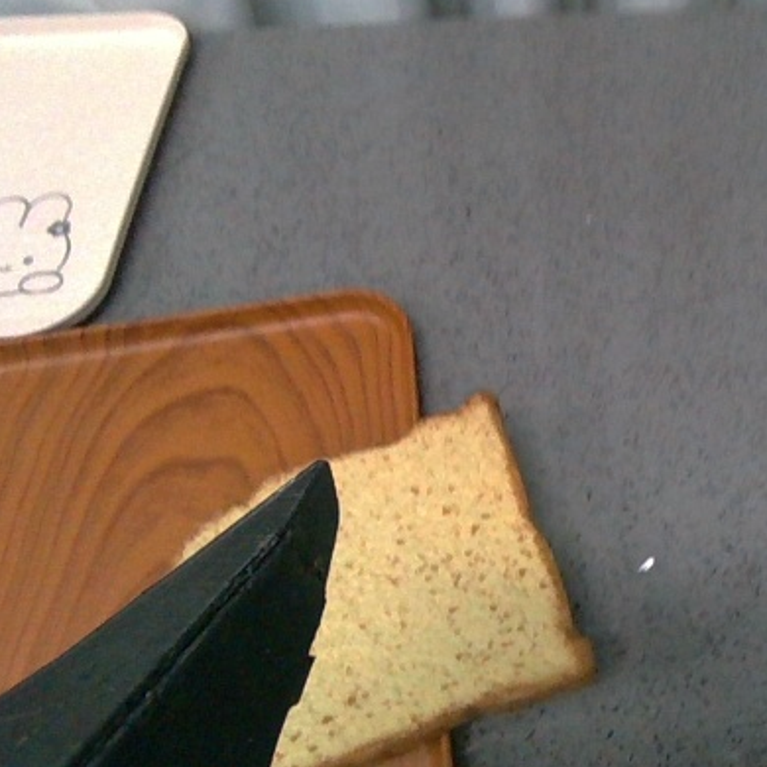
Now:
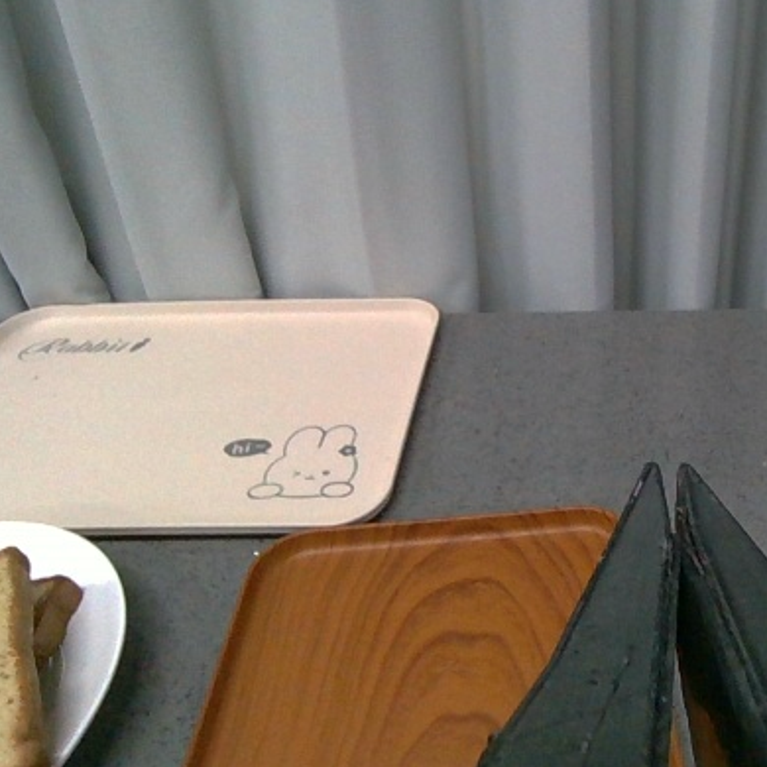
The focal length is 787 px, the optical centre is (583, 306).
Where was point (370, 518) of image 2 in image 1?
[80, 319]
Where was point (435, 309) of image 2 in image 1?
[182, 27]
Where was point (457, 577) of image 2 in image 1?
[189, 388]
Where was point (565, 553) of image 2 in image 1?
[327, 348]
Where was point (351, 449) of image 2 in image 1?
[63, 226]
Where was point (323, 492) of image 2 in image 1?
[22, 287]
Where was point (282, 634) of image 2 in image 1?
out of view
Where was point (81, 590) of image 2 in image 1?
out of view
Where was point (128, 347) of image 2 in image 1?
out of view
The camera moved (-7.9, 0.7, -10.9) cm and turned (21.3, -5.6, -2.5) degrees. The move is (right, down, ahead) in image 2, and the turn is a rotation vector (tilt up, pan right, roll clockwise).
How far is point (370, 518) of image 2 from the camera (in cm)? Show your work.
In image 1: (80, 319)
Lens distortion: small
With the camera's turn undone = (80, 319) rotated by (-21.3, 5.6, 2.5) degrees = (145, 596)
Disparity in x = 145 - 370 = -225 px
Pixels from centre = 145 - 583 = -438 px
Depth = (focal length * move right - pixels from centre * move ahead) / disparity = (787 * (-7.9) - (-438) * (-10.9)) / (-225) = (-6217.3 - 4774.2) / (-225) = -10991.5 / (-225) = 48.9 cm
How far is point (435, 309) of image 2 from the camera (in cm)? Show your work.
In image 1: (182, 27)
Lens distortion: small
With the camera's turn undone = (182, 27) rotated by (-21.3, 5.6, 2.5) degrees = (300, 322)
Disparity in x = 300 - 435 = -135 px
Pixels from centre = 300 - 583 = -283 px
Depth = (focal length * move right - pixels from centre * move ahead) / disparity = (787 * (-7.9) - (-283) * (-10.9)) / (-135) = (-6217.3 - 3084.7) / (-135) = -9302 / (-135) = 68.9 cm
